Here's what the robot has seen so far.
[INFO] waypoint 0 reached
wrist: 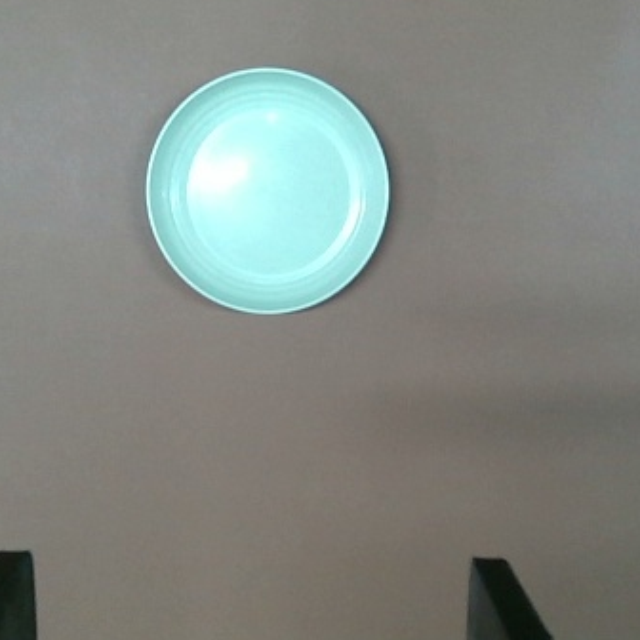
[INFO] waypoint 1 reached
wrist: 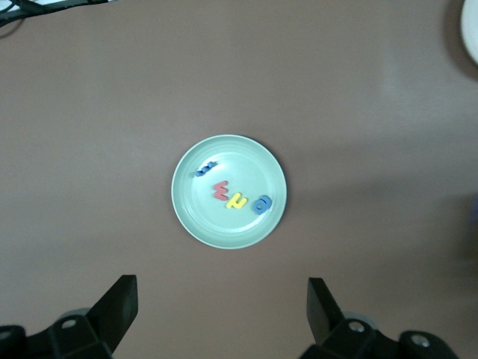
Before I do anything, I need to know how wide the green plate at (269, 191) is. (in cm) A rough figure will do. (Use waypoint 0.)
20 centimeters

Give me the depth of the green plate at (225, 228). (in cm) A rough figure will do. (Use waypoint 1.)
53 centimeters

